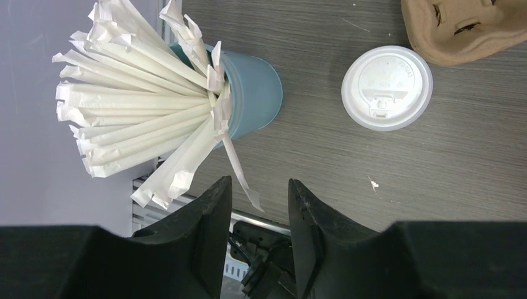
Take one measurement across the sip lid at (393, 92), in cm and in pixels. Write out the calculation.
Actual size ~ 9.3 cm
Opposite edges: (353, 62), (421, 113)
Size in the image = sqrt((421 - 353)**2 + (113 - 62)**2) = 85 px
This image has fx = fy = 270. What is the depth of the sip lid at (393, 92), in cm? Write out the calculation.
Depth = focal length * actual size / size in the image = 270 * 9.3 / 85 = 29.5 cm
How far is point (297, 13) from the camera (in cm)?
34.6
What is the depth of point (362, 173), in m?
0.366
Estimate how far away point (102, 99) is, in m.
0.217
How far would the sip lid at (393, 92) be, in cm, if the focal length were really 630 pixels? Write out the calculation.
Depth = focal length * actual size / size in the image = 630 * 9.3 / 85 = 68.9 cm
